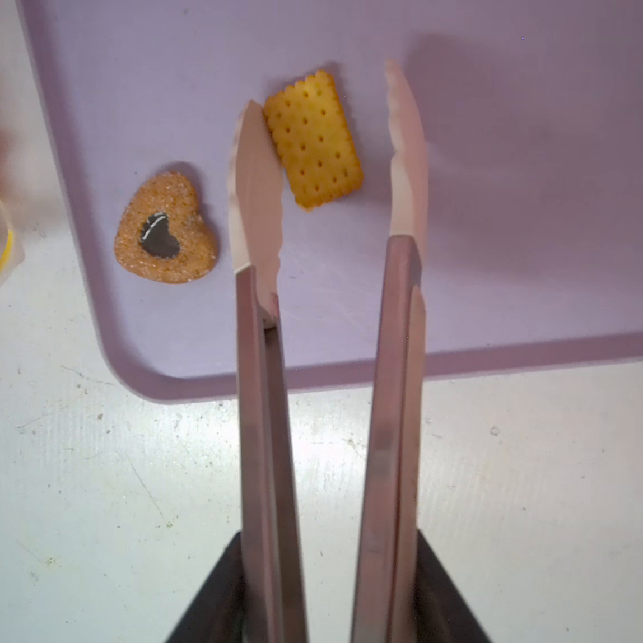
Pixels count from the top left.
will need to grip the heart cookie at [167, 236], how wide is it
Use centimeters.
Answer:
About 4.9 cm
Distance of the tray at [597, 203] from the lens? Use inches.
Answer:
About 6.8 in
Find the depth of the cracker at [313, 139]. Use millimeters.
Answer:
About 172 mm
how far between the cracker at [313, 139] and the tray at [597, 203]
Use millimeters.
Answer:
About 133 mm
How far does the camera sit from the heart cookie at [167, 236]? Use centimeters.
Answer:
About 18.9 cm
